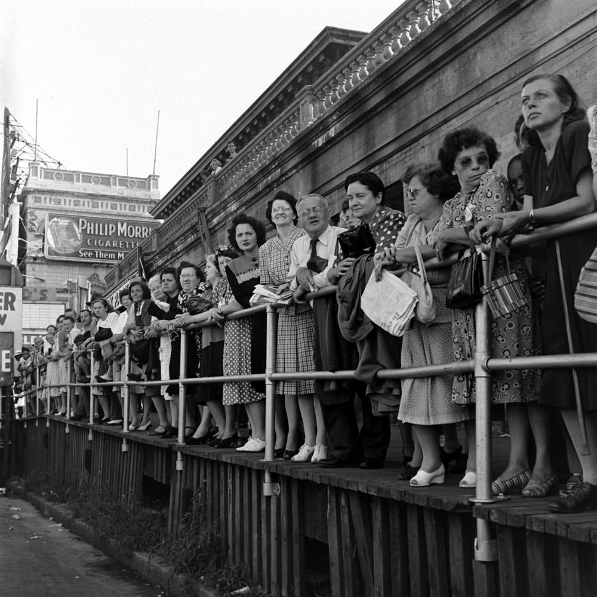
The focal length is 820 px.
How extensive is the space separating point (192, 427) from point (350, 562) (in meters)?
3.82

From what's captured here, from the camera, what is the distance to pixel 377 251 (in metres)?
4.29

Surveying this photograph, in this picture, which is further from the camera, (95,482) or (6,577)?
(95,482)

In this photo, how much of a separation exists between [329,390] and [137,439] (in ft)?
13.6

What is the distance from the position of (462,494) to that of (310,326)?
223 cm

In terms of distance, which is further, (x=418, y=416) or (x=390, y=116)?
(x=390, y=116)

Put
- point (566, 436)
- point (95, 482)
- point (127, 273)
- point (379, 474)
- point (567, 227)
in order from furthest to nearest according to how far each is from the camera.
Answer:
1. point (127, 273)
2. point (95, 482)
3. point (379, 474)
4. point (566, 436)
5. point (567, 227)

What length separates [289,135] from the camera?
1462 cm

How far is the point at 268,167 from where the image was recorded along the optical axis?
15.4 meters

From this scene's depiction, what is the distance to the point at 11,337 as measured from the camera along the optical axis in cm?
1667

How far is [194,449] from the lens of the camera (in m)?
6.61

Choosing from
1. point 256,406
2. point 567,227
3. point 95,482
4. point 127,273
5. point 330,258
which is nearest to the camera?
point 567,227

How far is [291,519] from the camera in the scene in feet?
16.2

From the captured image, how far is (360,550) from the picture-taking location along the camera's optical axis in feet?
13.3

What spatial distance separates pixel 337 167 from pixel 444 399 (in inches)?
366

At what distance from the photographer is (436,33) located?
32.6 ft

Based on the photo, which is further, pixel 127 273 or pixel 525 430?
pixel 127 273

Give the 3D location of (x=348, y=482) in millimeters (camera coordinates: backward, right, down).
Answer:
(-4016, 245, 903)

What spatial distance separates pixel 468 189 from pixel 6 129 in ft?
224

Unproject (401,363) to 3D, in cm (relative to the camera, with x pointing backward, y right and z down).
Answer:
(-410, 52, 33)

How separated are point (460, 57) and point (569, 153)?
690 centimetres

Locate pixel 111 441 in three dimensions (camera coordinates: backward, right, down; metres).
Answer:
(-10.20, -2.34, 1.79)

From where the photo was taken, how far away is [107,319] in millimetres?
11016
